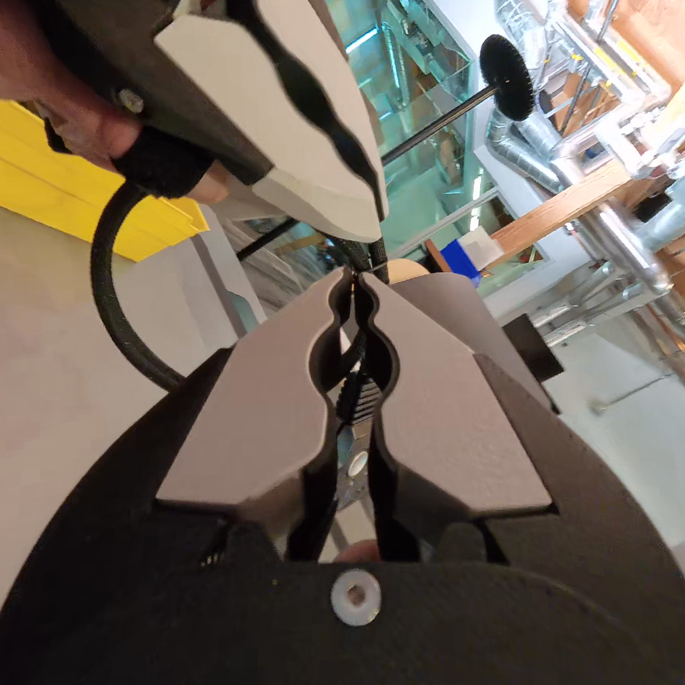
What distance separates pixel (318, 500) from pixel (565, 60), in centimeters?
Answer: 437.0 centimeters.
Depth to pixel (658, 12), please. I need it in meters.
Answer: 2.625 meters.
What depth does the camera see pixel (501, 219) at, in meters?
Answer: 4.551 meters.
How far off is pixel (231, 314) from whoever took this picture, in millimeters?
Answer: 721 millimeters.
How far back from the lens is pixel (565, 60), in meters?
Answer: 3.226 meters.
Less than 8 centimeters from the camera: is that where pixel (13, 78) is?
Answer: No.
